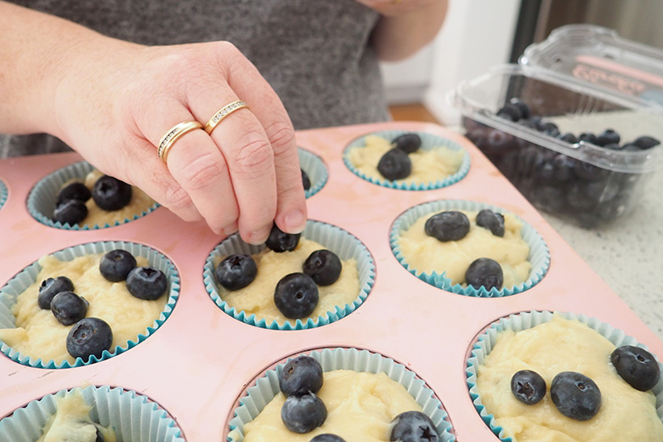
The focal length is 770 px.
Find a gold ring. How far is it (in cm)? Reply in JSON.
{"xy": [175, 137], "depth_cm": 27.6}
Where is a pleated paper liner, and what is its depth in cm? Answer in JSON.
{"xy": [317, 235], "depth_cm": 34.5}
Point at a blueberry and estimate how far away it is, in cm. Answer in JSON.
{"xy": [575, 395], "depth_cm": 25.6}
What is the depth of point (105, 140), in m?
0.296
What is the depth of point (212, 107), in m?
0.280
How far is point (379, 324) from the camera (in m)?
0.290
